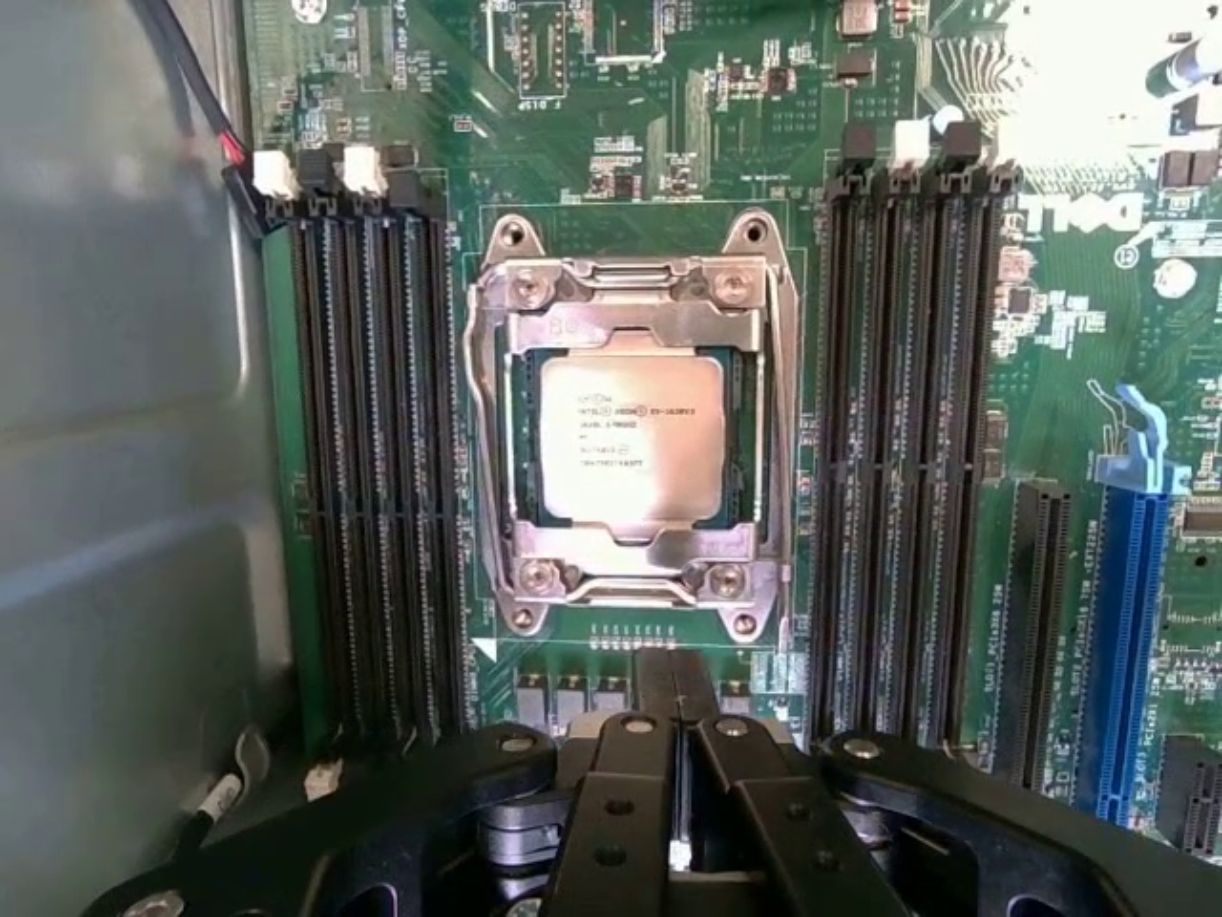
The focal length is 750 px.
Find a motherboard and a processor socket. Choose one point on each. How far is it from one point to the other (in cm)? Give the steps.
Motherboard: pixel (774, 335), depth ≈ 17.3 cm
Processor socket: pixel (631, 381), depth ≈ 17.4 cm
Difference across the image ≈ 3.5 cm
Depth difference = 17.4 - 17.3 = 0.1 cm
Total distance = sqrt(difference across the image^2 + depth difference^2) = sqrt(3.5^2 + 0.1^2) = 3.5 cm
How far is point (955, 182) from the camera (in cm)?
15.5
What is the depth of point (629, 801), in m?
0.088
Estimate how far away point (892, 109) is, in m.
0.166
